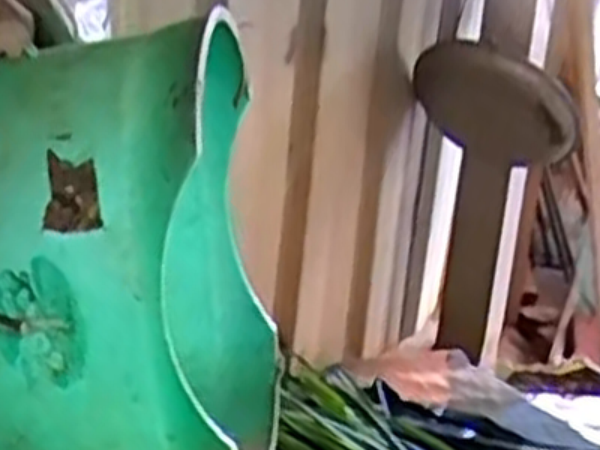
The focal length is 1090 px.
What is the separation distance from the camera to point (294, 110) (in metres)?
1.283

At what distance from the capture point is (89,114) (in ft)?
2.076

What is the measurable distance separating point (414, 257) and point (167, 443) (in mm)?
1096

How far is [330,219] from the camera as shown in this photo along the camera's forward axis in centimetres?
140.0

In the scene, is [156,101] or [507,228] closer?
[156,101]

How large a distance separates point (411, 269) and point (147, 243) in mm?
1147

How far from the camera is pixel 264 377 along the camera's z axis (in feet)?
2.747

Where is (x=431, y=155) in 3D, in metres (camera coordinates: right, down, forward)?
(0.200, -0.106, 1.648)

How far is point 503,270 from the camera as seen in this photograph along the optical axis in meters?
1.678

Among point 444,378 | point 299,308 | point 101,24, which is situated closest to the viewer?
point 101,24

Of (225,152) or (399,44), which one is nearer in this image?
(225,152)

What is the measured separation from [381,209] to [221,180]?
2.629ft

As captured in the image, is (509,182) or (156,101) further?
(509,182)

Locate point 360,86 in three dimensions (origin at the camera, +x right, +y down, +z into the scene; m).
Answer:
(0.079, -0.181, 1.418)

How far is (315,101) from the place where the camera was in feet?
4.332

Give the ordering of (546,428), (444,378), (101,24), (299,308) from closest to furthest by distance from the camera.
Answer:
(101,24)
(546,428)
(444,378)
(299,308)

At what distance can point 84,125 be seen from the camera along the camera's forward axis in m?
0.630

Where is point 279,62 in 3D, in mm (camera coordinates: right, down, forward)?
(-23, -183, 1224)

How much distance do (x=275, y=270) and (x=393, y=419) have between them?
28.9cm

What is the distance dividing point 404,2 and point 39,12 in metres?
0.841

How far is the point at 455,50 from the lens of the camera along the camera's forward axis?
59.05 inches

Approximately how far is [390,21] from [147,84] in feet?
2.869

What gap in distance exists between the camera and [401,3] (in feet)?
4.848
